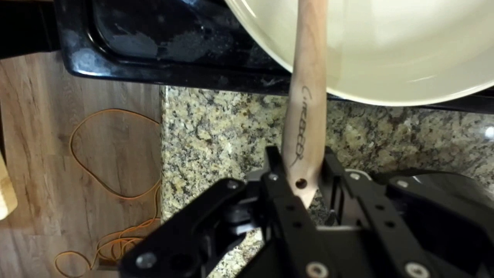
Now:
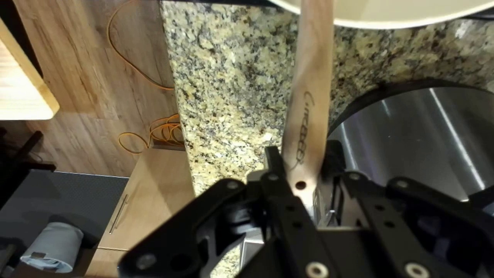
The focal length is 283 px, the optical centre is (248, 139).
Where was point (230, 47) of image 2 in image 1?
[228, 138]
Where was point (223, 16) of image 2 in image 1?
[224, 108]
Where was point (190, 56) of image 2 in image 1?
[185, 147]
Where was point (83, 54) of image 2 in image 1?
[37, 162]
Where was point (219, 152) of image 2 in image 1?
hidden
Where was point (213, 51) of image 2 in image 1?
[210, 141]
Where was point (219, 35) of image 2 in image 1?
[218, 126]
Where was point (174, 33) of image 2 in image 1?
[173, 123]
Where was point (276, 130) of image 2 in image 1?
hidden
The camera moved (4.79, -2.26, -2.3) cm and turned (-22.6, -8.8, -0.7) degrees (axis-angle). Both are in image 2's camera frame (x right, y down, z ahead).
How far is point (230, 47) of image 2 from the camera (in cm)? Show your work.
Same point in image 1: (228, 138)
Lens distortion: small
Without the rotation = (228, 138) rotated by (22.6, 8.8, 0.7) degrees = (273, 20)
Shift in x = 273 - 230 = 43 px
Pixels from centre = 273 - 248 = 25 px
Depth = (focal length * move right - pixels from centre * move ahead) / shift = (283 * 4.79 - 25 * (-2.3)) / 43 = (1355.57 - (-57.5)) / 43 = 1413.07 / 43 = 32.9 cm
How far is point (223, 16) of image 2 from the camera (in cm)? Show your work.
Same point in image 1: (224, 108)
Lens distortion: small
Without the rotation = (224, 108) rotated by (22.6, 8.8, 0.7) degrees = (269, -17)
Shift in x = 269 - 223 = 46 px
Pixels from centre = 269 - 248 = 21 px
Depth = (focal length * move right - pixels from centre * move ahead) / shift = (283 * 4.79 - 21 * (-2.3)) / 46 = (1355.57 - (-48.3)) / 46 = 1403.87 / 46 = 30.5 cm
